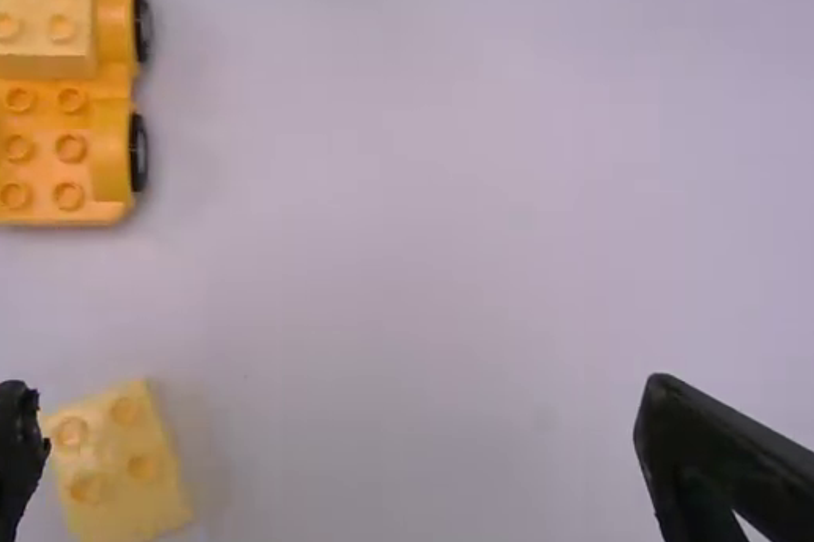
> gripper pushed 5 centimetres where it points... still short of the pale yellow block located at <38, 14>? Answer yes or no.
yes
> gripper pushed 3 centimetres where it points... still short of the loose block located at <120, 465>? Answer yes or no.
yes
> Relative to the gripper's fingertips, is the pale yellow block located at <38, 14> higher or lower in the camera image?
higher
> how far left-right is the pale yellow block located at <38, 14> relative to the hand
left by 92 millimetres
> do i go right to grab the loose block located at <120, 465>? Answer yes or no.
no
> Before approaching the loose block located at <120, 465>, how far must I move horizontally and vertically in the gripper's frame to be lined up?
left by 63 millimetres / down by 78 millimetres
